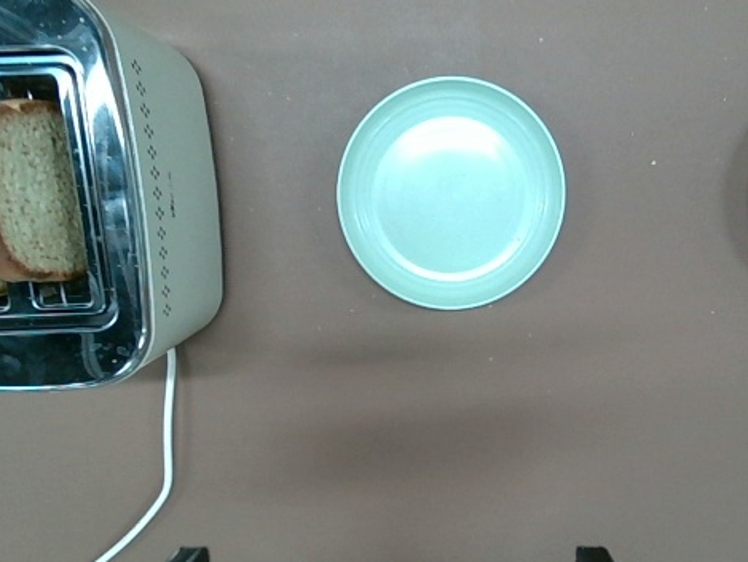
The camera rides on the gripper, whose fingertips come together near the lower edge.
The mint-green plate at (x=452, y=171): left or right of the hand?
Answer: right
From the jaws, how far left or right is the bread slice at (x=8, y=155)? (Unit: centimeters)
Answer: left 23.1 centimeters
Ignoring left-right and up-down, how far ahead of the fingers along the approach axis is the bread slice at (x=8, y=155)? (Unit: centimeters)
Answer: roughly 19.5 centimeters
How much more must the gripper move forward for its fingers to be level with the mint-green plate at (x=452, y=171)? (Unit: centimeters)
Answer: roughly 40.4 centimeters
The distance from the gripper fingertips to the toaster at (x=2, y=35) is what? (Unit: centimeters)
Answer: roughly 38.1 centimeters
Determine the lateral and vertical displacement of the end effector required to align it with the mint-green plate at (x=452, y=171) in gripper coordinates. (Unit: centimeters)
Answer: right 2.6 centimeters / up 16.5 centimeters
